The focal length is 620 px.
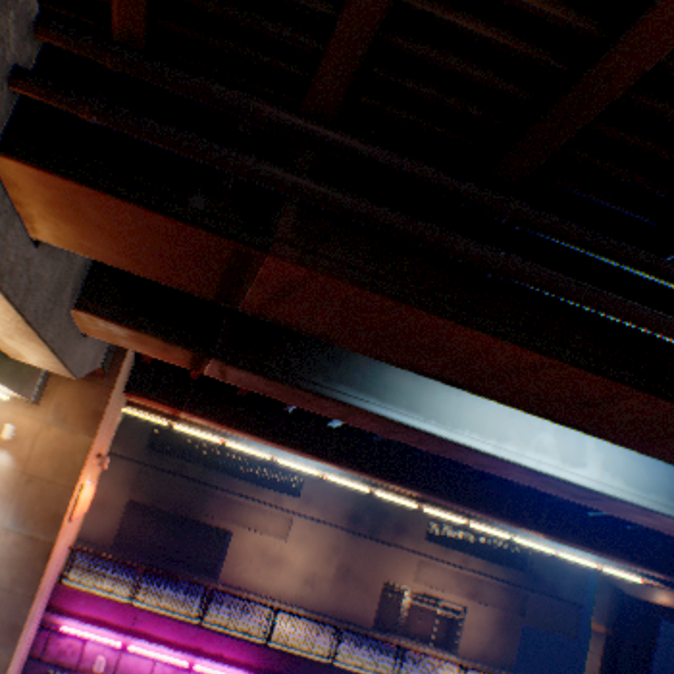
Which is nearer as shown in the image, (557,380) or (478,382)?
(557,380)

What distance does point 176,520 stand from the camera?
138 feet

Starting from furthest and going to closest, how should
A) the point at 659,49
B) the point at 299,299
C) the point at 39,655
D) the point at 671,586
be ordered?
the point at 671,586, the point at 39,655, the point at 299,299, the point at 659,49

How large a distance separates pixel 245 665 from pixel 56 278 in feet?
56.9

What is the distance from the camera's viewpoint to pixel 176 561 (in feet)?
136

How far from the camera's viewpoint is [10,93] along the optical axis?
492 cm

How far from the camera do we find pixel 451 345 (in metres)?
6.60

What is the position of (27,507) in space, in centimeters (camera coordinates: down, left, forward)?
(471, 854, 1587)

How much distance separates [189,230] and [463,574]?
45.2 m

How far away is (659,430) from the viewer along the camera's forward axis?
745 cm

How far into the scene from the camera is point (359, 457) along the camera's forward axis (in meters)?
22.6

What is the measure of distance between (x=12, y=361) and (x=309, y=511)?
108ft

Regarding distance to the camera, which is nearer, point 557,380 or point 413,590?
point 557,380

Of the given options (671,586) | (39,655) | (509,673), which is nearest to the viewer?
(39,655)

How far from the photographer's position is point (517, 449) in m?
11.9

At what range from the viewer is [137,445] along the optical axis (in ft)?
132

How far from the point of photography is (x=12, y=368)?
1266cm

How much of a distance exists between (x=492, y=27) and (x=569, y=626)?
50.5 metres

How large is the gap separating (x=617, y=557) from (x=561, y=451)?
1542 centimetres

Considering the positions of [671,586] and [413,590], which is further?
[413,590]

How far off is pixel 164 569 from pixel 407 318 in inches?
1448

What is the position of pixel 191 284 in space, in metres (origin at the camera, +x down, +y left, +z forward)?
(-0.61, 1.71, 7.00)

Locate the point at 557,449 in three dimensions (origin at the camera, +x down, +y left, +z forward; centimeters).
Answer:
(215, -405, 1219)
